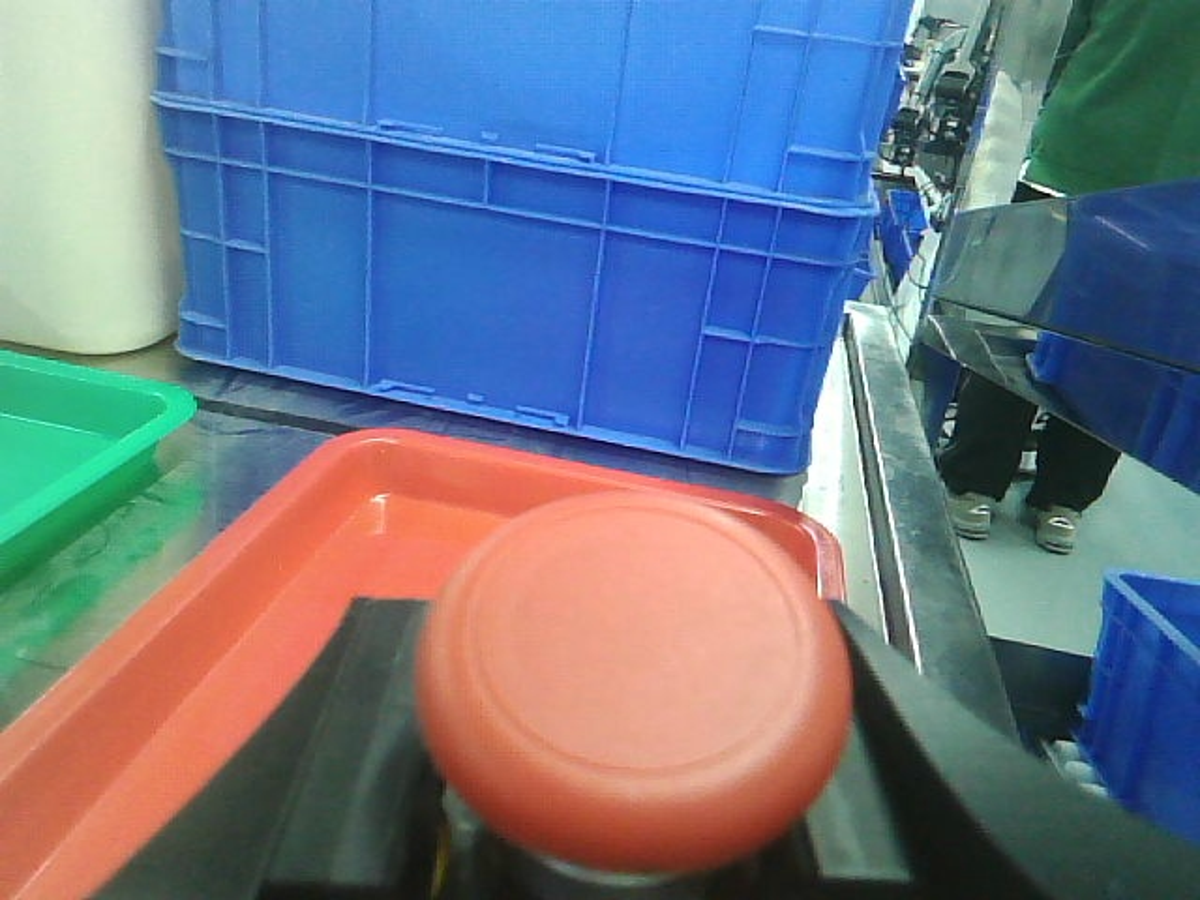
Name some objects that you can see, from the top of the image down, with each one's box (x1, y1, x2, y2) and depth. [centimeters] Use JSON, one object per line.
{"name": "blue plastic crate", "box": [159, 0, 911, 201], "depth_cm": 47.7}
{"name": "white plastic container", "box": [0, 0, 182, 354], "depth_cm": 57.1}
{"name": "blue plastic crate", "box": [159, 99, 874, 472], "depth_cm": 53.2}
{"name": "green plastic tray", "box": [0, 351, 195, 585], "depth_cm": 50.2}
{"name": "red plastic tray", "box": [0, 431, 844, 898], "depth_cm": 30.4}
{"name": "blue plastic crate", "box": [1080, 572, 1200, 842], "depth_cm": 77.0}

